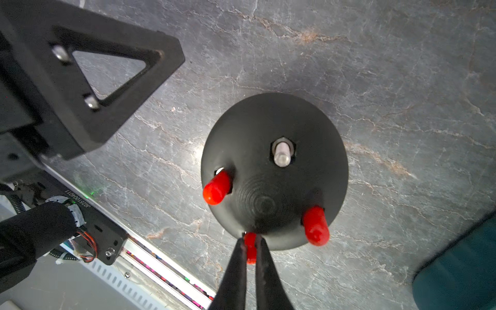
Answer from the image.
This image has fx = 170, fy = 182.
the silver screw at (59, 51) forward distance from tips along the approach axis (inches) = 1
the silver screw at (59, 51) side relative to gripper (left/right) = left
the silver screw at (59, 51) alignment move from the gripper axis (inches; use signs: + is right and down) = -3, -4
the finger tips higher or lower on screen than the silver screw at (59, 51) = lower
